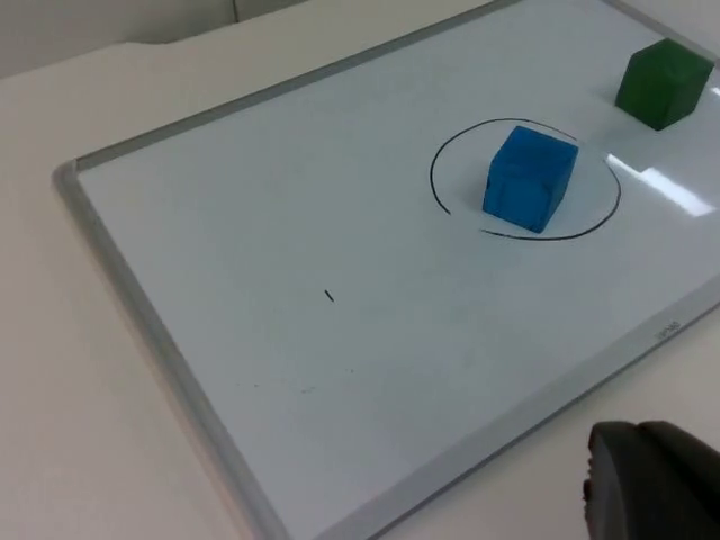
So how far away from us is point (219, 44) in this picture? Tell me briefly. The depth is 27 in.
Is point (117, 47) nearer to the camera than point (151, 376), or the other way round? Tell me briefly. Point (151, 376) is closer.
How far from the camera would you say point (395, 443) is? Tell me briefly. It's about 16 in away.
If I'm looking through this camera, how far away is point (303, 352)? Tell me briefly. It's 18 in away.
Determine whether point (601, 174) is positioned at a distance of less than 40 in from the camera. Yes.
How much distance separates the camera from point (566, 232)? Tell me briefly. Roughly 20 in from the viewpoint.
